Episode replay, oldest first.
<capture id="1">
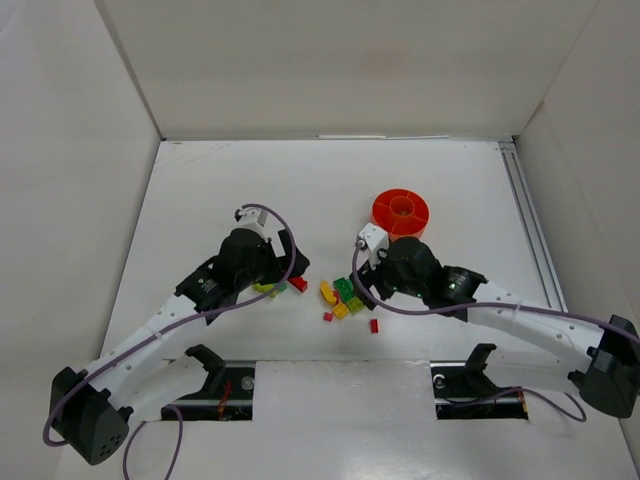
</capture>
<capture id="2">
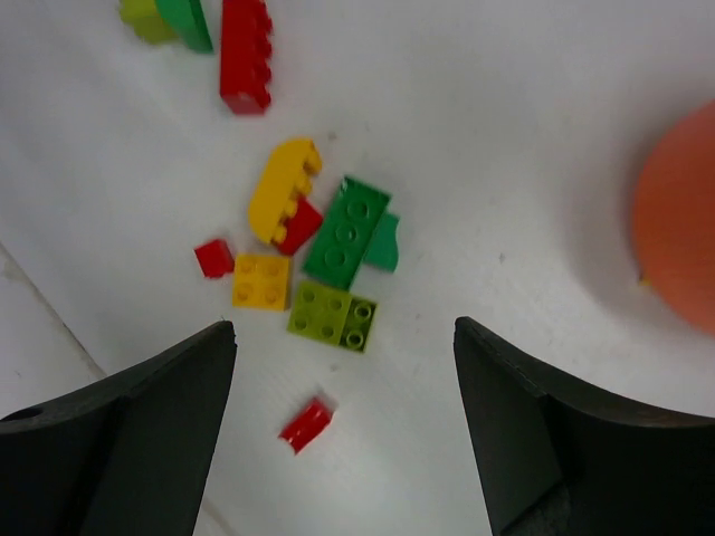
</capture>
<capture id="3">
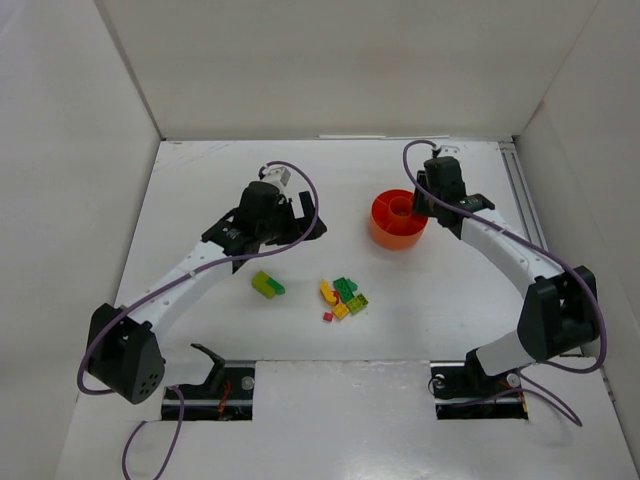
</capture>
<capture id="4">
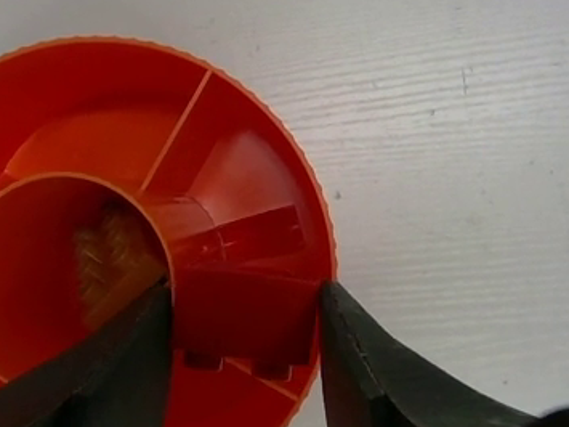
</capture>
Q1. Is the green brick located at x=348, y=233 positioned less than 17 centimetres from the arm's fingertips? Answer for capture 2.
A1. Yes

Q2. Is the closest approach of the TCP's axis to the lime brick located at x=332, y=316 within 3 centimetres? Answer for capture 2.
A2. No

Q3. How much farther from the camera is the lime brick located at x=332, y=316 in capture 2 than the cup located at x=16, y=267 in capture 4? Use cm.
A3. 5.7 centimetres

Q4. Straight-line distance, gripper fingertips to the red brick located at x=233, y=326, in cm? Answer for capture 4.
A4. 0.8 centimetres

